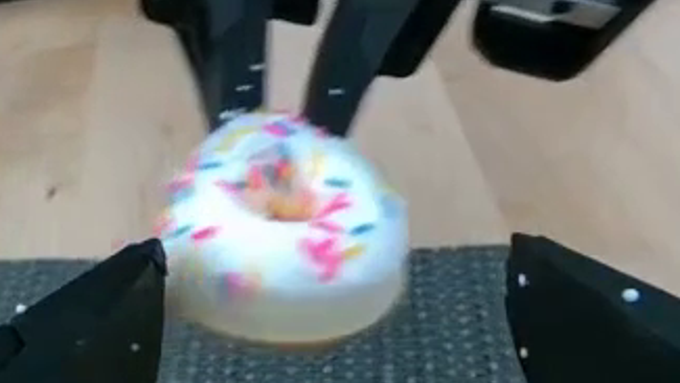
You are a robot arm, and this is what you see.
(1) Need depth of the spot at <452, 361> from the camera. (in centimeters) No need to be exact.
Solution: 25
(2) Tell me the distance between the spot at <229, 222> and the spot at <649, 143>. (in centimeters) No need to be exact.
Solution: 26
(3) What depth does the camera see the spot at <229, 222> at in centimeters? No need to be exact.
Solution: 11
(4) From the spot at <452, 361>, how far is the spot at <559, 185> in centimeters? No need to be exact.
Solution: 10
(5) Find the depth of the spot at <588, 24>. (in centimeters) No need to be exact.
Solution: 19
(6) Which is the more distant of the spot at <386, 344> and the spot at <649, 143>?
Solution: spot at <649, 143>
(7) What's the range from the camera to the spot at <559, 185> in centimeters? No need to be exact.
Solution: 30
